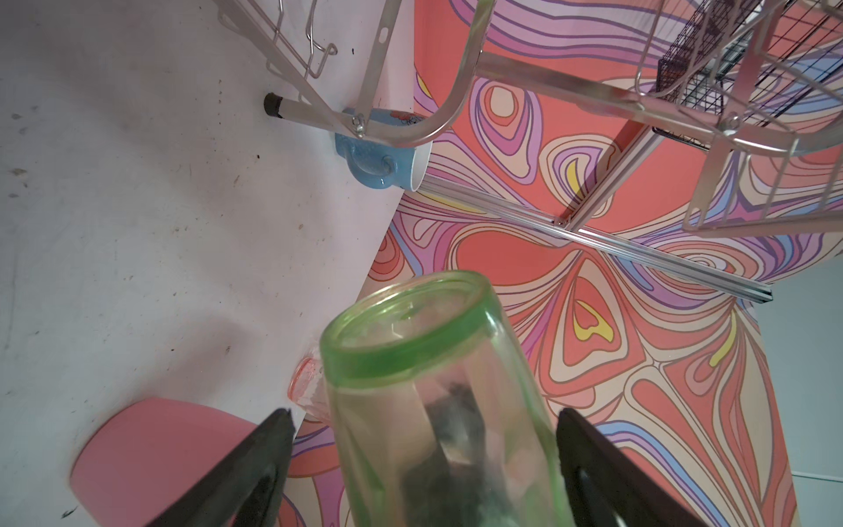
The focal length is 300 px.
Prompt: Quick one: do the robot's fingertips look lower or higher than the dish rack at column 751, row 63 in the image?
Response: In the image, the robot's fingertips appear lower than the dish rack at column 751, row 63.

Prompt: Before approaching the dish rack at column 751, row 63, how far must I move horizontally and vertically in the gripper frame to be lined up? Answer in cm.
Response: In the gripper frame, pointing the fingers straight at the dish rack at column 751, row 63 calls for a shift of 21.6cm right and 10.9cm up.

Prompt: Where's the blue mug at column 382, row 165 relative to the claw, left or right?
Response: Looks like left.

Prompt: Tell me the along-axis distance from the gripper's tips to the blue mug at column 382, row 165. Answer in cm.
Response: Still 27.9cm.

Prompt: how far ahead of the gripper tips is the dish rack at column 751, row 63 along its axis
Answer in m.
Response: The dish rack at column 751, row 63 is 0.161m ahead.

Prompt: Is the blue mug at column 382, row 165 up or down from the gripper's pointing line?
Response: For pointing at the blue mug at column 382, row 165, the required vertical shift in the end effector's frame is up.

